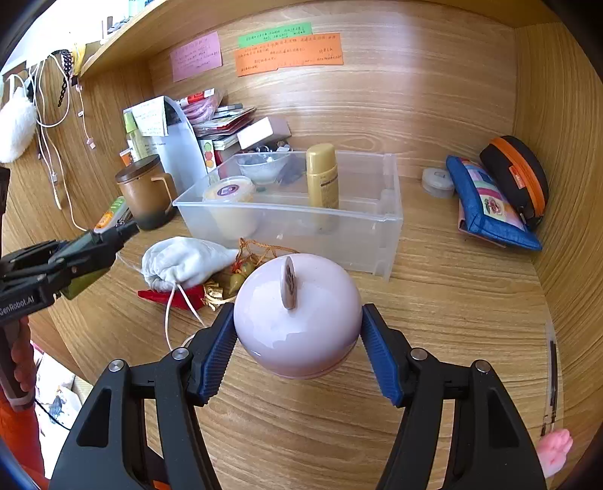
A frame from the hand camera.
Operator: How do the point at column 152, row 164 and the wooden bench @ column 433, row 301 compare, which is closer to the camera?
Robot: The nearer one is the wooden bench @ column 433, row 301.
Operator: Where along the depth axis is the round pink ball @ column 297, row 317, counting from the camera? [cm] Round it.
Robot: 8 centimetres or so.
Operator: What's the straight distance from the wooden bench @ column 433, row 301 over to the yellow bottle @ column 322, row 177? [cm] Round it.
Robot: Best guess: 17 centimetres.
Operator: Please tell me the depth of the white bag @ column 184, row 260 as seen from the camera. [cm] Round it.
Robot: Around 20 centimetres.
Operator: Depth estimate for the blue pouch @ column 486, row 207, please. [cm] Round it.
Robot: The camera is 21 centimetres from the blue pouch @ column 486, row 207.
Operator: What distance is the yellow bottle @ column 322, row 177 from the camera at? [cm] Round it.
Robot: Around 24 centimetres.
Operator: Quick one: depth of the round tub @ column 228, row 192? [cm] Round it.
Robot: It's about 27 centimetres away.
